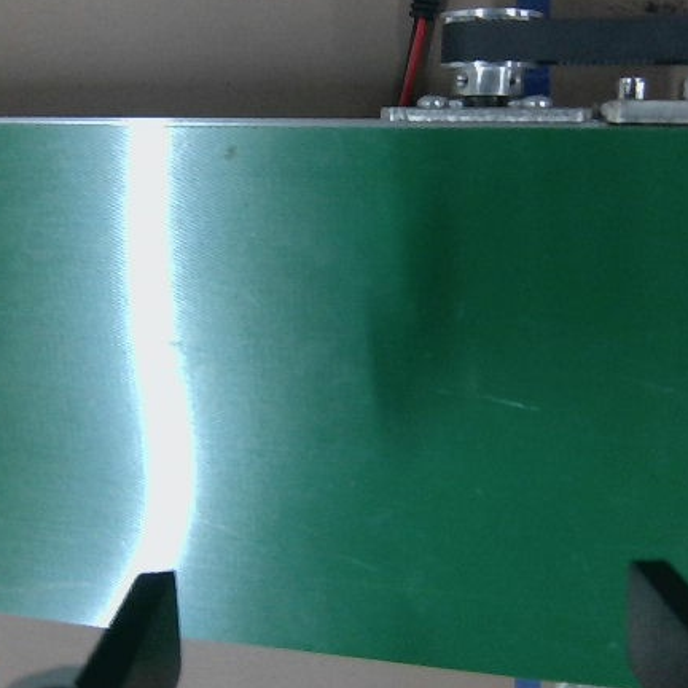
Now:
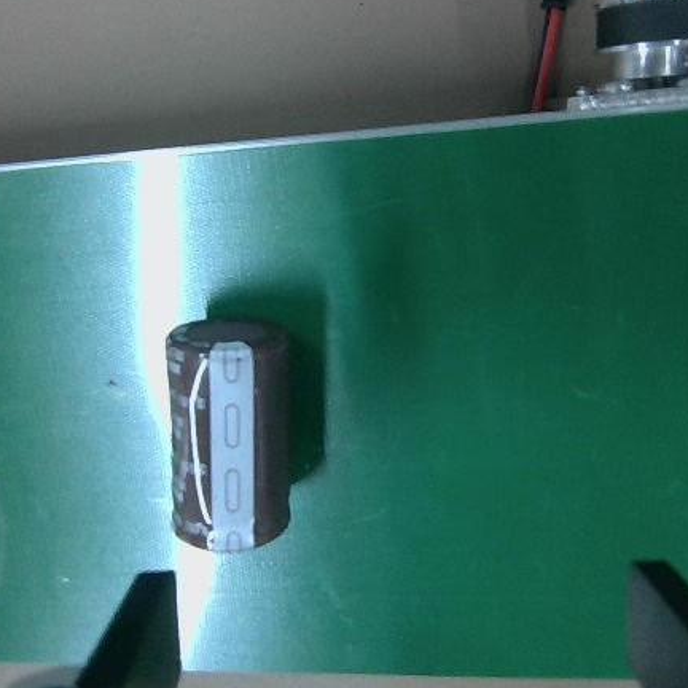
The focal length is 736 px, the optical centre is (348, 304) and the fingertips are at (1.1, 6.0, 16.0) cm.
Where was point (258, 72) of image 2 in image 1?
[142, 51]
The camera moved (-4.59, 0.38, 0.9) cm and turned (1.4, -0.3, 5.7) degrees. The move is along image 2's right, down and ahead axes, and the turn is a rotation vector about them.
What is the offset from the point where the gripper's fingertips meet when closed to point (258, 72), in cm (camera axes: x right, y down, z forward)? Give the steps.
In image 1: (142, 51)
Lens distortion: small
Without the rotation = (142, 51) rotated by (-1.4, 0.3, -5.7) degrees = (125, 93)
Shift in x = 125 - 258 = -133 px
Pixels from centre = 125 - 348 = -223 px
Depth = (focal length × move right - pixels from centre × move ahead) / shift = (736 × (-4.59) - (-223) × 0.9) / (-133) = (-3378.24 - (-200.7)) / (-133) = -3177.54 / (-133) = 23.9 cm
Right of the camera = (x - centre x) × depth / focal length = (258 - 348) × 23.9 / 736 = -2.9 cm
Down from the camera = (y - centre y) × depth / focal length = (72 - 304) × 23.9 / 736 = -7.5 cm
Offset = (right, down, depth) - fingertips = (-2.9, -7.5, 23.9) - (1.1, 6.0, 16.0) = (-4.0, -13.5, 7.9) cm
Between the fingers? no
